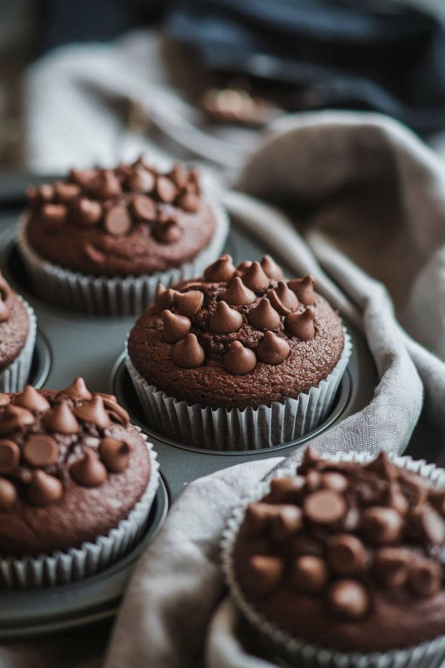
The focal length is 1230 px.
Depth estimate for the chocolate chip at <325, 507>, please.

Approximately 12.5 inches

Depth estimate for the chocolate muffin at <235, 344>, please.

Approximately 14.8 inches

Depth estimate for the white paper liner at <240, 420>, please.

Approximately 15.1 inches

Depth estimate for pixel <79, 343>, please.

Approximately 17.0 inches

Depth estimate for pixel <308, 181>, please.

Approximately 20.2 inches

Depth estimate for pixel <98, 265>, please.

Approximately 17.5 inches

